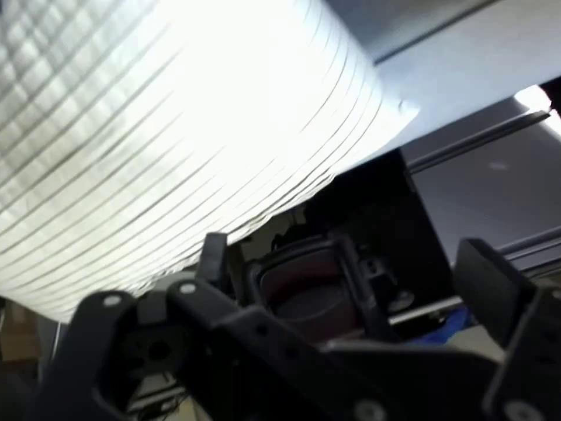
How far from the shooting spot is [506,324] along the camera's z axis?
13.4 cm

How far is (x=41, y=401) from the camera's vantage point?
0.075 metres

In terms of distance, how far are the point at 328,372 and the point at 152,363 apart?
0.186 ft

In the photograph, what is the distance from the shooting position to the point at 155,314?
0.111 meters

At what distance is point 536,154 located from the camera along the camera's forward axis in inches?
45.27

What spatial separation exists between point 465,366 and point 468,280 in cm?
6.8

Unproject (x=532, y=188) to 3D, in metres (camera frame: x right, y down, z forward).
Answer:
(0.642, -0.056, 1.143)

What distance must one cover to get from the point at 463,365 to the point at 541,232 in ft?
3.919

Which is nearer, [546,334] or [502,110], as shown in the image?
[546,334]

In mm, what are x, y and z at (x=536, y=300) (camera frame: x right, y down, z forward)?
(69, 24, 120)

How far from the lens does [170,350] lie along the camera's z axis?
114 mm

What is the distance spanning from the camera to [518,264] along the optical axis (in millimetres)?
1178

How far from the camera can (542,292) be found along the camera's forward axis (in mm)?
119

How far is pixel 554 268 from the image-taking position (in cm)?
115.5

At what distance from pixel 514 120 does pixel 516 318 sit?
1.199 metres

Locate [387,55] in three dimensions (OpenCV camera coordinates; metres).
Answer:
(0.092, -0.134, 0.379)

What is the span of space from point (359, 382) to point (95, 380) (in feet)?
0.161

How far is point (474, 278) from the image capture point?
152 mm

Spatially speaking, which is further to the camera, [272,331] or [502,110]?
[502,110]

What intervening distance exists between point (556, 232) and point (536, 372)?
1.205 m
